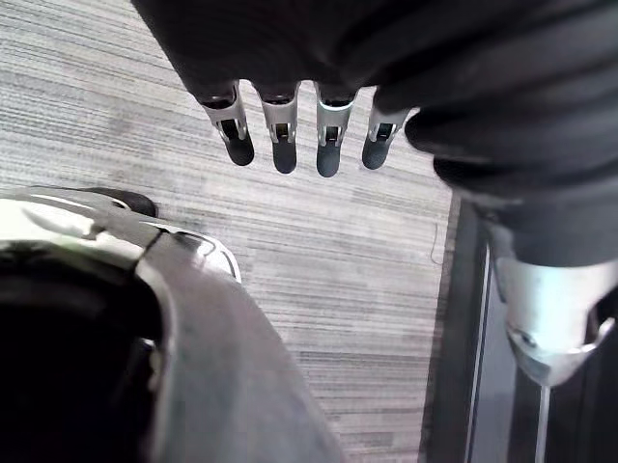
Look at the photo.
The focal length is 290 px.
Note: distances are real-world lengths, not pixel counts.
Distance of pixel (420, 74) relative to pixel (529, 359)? About 10.4 centimetres.
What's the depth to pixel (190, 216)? About 56.3 centimetres.
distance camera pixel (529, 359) About 10.5 centimetres.
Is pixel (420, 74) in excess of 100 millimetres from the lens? No.
